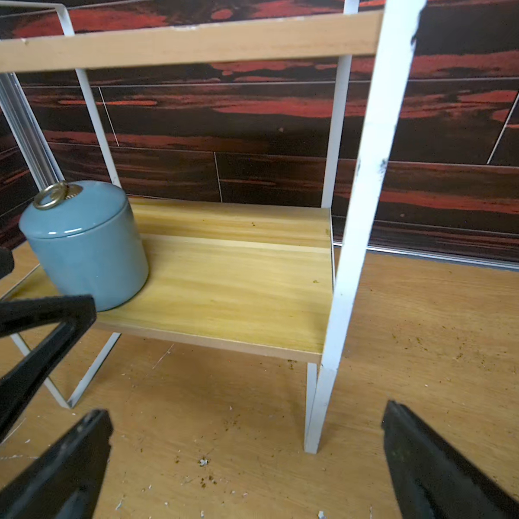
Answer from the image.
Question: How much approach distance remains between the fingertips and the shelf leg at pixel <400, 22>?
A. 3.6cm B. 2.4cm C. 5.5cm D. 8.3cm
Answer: C.

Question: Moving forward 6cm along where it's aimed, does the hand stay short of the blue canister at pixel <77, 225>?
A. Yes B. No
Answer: A.

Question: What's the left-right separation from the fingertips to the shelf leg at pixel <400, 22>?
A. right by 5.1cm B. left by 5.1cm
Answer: A.

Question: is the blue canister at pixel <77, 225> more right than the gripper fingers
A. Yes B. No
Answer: B.

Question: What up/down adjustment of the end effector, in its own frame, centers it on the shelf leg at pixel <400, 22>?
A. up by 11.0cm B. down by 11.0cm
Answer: A.

